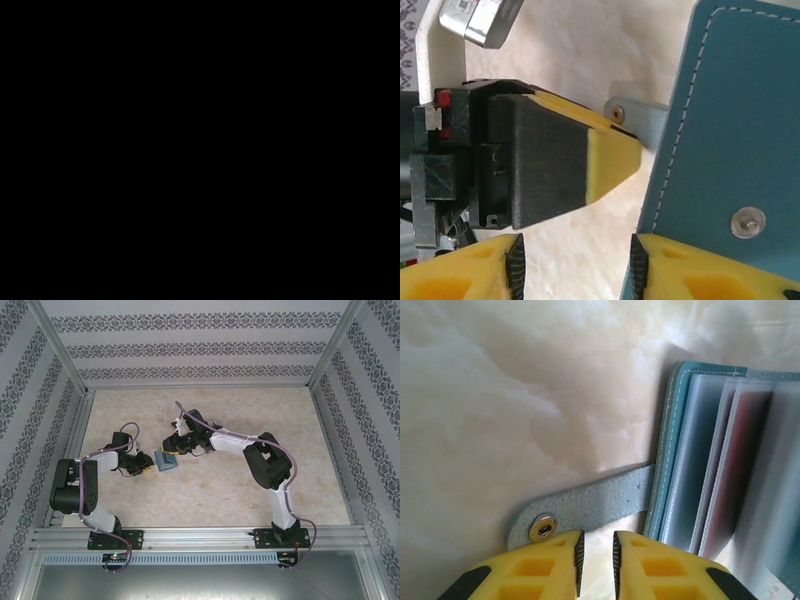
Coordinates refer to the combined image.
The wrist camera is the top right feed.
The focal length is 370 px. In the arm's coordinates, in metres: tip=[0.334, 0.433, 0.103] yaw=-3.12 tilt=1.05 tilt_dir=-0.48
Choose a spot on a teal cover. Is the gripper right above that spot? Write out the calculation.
Teal cover: pixel (780, 118)
Where the gripper would land: (768, 200)
Offset right in the picture: about 0.032 m
Offset up in the picture: about 0.033 m
Picture right, in the arm's axes = (cos(yaw), sin(yaw)) = (cos(-3.12), sin(-3.12)) = (-1.000, -0.022)
Picture up, in the arm's axes = (-sin(yaw), cos(yaw)) = (0.022, -1.000)
Move = offset right * picture right + offset up * picture up = 0.032 * (-1.000, -0.022) + 0.033 * (0.022, -1.000) = (-0.031, -0.034) m
New position = tip + move = (0.334, 0.433) + (-0.031, -0.034) = (0.303, 0.399) m
Distance to move = sqrt((-0.031)^2 + (-0.034)^2) = 0.046 m
Lined up (within 0.02 m)? 0.046 >= 0.02, so no
